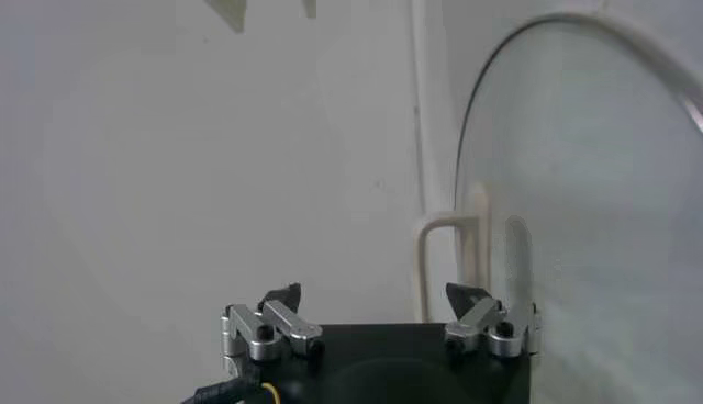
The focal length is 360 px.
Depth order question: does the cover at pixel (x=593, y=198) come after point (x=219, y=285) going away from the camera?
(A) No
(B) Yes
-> (A)
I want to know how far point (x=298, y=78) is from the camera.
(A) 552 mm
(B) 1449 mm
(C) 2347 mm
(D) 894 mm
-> (A)
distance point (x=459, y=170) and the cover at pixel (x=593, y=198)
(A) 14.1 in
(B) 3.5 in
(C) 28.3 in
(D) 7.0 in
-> (D)
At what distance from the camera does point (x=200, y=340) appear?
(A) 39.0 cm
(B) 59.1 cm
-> (B)
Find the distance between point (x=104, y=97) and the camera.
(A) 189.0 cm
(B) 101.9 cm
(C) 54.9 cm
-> (C)
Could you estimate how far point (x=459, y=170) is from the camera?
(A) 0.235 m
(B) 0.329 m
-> (B)
